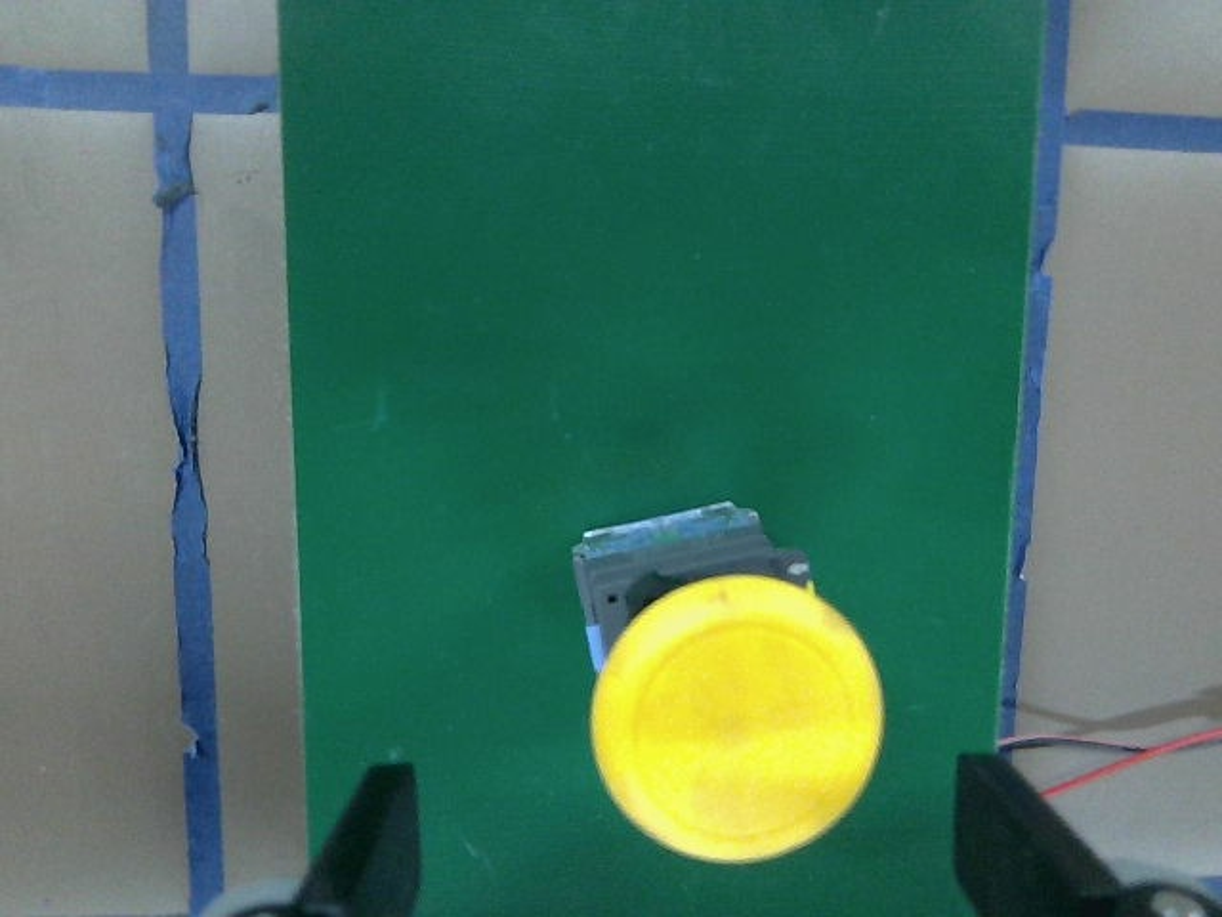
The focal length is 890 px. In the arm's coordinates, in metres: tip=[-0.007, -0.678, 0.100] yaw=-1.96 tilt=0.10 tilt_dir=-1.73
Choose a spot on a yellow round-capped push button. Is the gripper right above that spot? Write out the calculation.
Yellow round-capped push button: pixel (736, 717)
Where the gripper would land: (680, 778)
Gap right in the image ≈ 0.004 m
Gap up in the image ≈ 0.022 m
Image right, in the arm's axes = (cos(yaw), sin(yaw)) = (cos(-1.96), sin(-1.96)) = (-0.379, -0.925)
Image up, in the arm's axes = (-sin(yaw), cos(yaw)) = (0.925, -0.379)
Move = gap right × image right + gap up × image up = 0.004 × (-0.379, -0.925) + 0.022 × (0.925, -0.379) = (0.019, -0.012) m
Target = tip + move = (-0.007, -0.678) + (0.019, -0.012) = (0.012, -0.690) m
Distance to move = √(0.019² + (-0.012)²) = 0.022 m
Lined up (within 0.02 m)? 0.022 ≥ 0.02, so no
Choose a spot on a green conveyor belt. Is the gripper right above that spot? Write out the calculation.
Green conveyor belt: pixel (652, 289)
Where the gripper would land: (680, 778)
Gap right in the image ≈ 0.000 m
Gap up in the image ≈ 0.090 m
Image right, in the arm's axes = (cos(yaw), sin(yaw)) = (cos(-1.96), sin(-1.96)) = (-0.379, -0.925)
Image up, in the arm's axes = (-sin(yaw), cos(yaw)) = (0.925, -0.379)
Move = gap right × image right + gap up × image up = 0.000 × (-0.379, -0.925) + 0.090 × (0.925, -0.379) = (0.083, -0.034) m
Target = tip + move = (-0.007, -0.678) + (0.083, -0.034) = (0.076, -0.712) m
Distance to move = √(0.083² + (-0.034)²) = 0.090 m
Lined up (within 0.02 m)? 0.090 ≥ 0.02, so no
